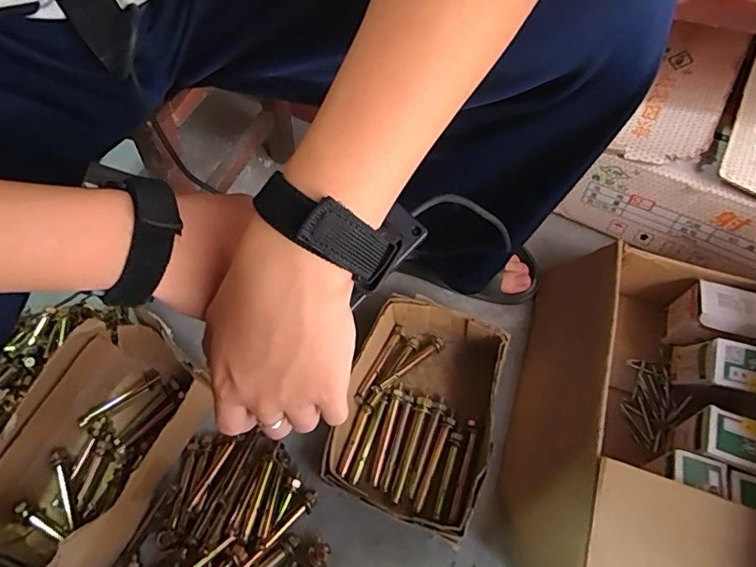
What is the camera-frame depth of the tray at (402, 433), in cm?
55.1
